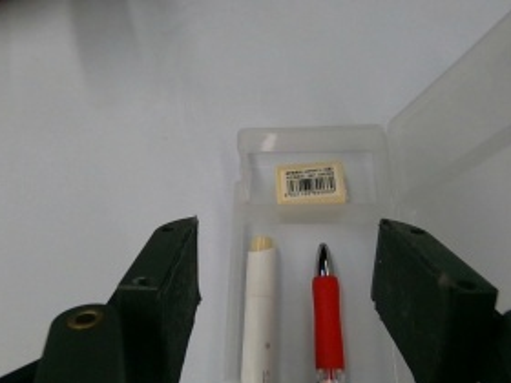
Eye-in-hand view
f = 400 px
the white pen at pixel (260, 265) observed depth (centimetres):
17.8
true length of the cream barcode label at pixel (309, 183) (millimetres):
31
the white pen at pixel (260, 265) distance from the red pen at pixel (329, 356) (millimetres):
48
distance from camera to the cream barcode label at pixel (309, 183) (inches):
7.4
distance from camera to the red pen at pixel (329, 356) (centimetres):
15.8
